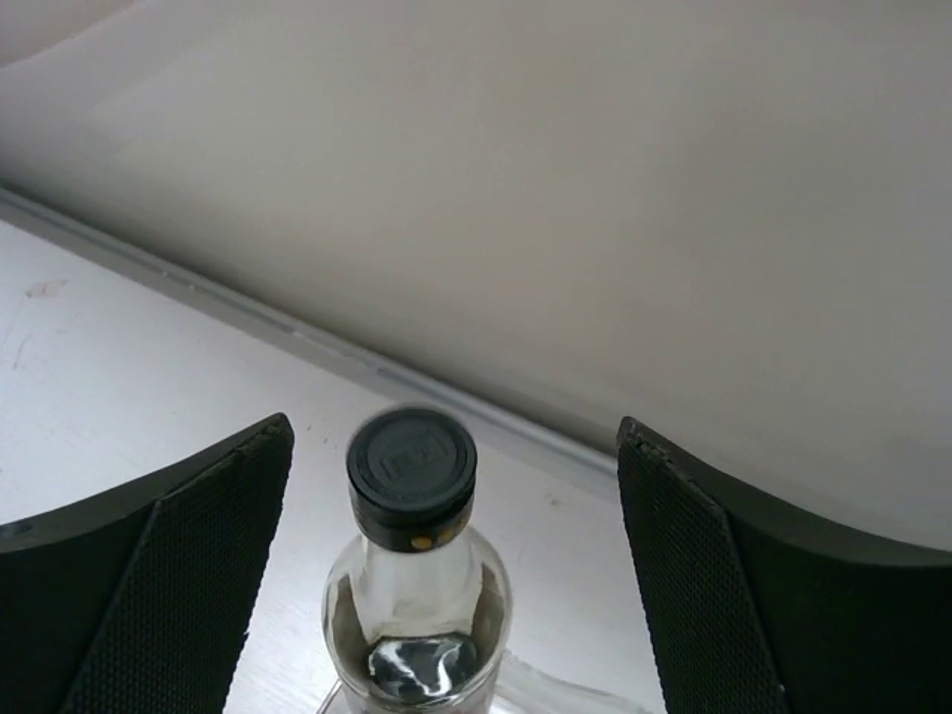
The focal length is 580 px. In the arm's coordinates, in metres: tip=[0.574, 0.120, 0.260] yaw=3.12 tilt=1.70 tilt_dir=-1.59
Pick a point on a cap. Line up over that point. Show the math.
Cap: at (411, 457)
Spot straight below the gripper: (451, 430)
Gap right in the image: about -0.009 m
Gap up in the image: about -0.013 m
Image right, in the arm's axes = (cos(yaw), sin(yaw)) = (cos(3.12), sin(3.12)) = (-1.000, 0.022)
Image up, in the arm's axes = (-sin(yaw), cos(yaw)) = (-0.022, -1.000)
Move = gap right * image right + gap up * image up = -0.009 * (-1.000, 0.022) + (-0.013) * (-0.022, -1.000) = (0.009, 0.013) m
New position = tip + move = (0.574, 0.120) + (0.009, 0.013) = (0.583, 0.133) m
Length of the move = sqrt(0.009^2 + 0.013^2) = 0.016 m
Lined up to begin with (within 0.02 m)? 0.016 < 0.02, so yes
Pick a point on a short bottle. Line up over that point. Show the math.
Short bottle: at (418, 595)
Spot straight below the gripper: (451, 430)
Gap right in the image: about -0.007 m
Gap up in the image: about -0.023 m
Image right, in the arm's axes = (cos(yaw), sin(yaw)) = (cos(3.12), sin(3.12)) = (-1.000, 0.022)
Image up, in the arm's axes = (-sin(yaw), cos(yaw)) = (-0.022, -1.000)
Move = gap right * image right + gap up * image up = -0.007 * (-1.000, 0.022) + (-0.023) * (-0.022, -1.000) = (0.008, 0.023) m
New position = tip + move = (0.574, 0.120) + (0.008, 0.023) = (0.582, 0.143) m
Length of the move = sqrt(0.008^2 + 0.023^2) = 0.024 m
Lined up to begin with (within 0.02 m)? 0.024 >= 0.02, so no
